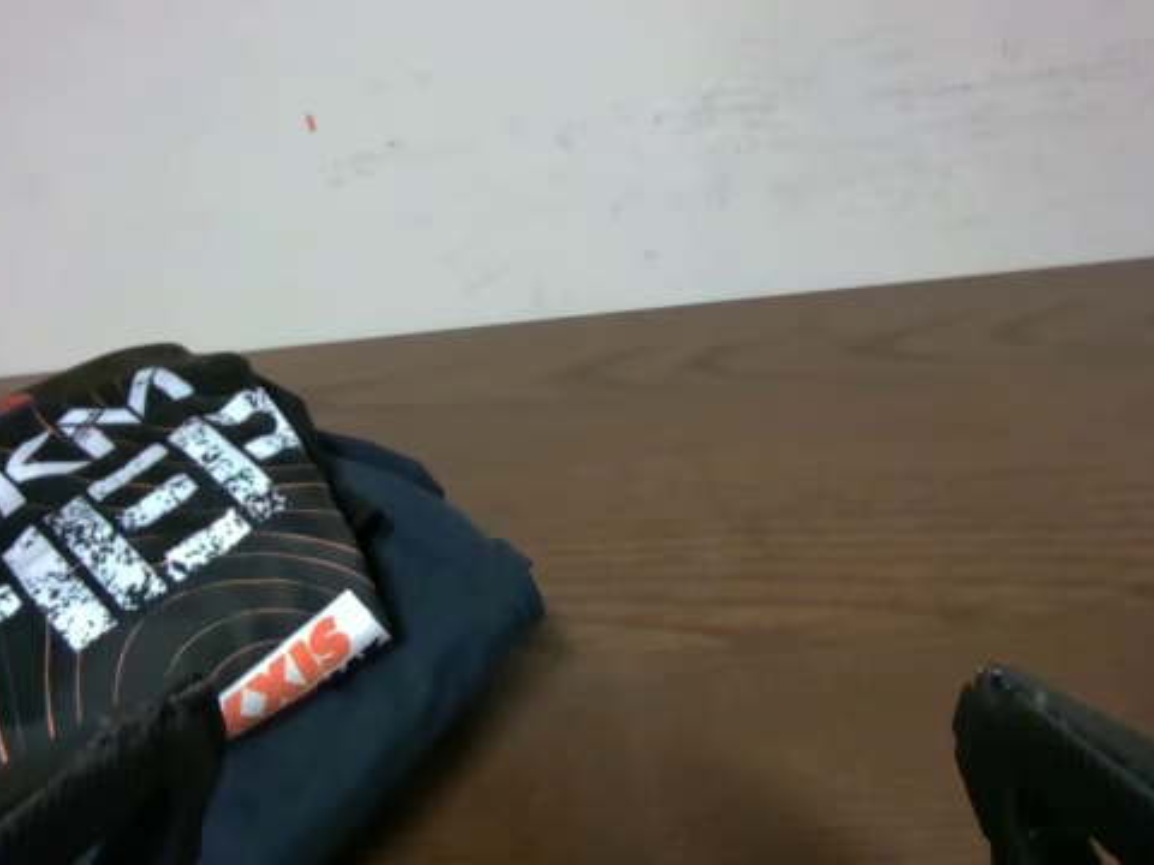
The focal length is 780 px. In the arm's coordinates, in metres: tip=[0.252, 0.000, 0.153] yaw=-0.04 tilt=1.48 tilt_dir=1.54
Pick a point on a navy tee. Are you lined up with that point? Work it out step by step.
Navy tee: pixel (438, 597)
Spot straight below the gripper: below the picture
Gap right in the picture ≈ -0.058 m
Gap up in the picture ≈ 0.126 m
Picture right, in the arm's axes = (cos(yaw), sin(yaw)) = (cos(-0.04), sin(-0.04)) = (0.999, -0.040)
Picture up, in the arm's axes = (-sin(yaw), cos(yaw)) = (0.040, 0.999)
Move = gap right × picture right + gap up × picture up = -0.058 × (0.999, -0.040) + 0.126 × (0.040, 0.999) = (-0.053, 0.128) m
New position = tip + move = (0.252, 0.000) + (-0.053, 0.128) = (0.199, 0.128) m
Distance to move = √((-0.053)² + 0.128²) = 0.139 m
Lined up (within 0.02 m)? 0.139 ≥ 0.02, so no
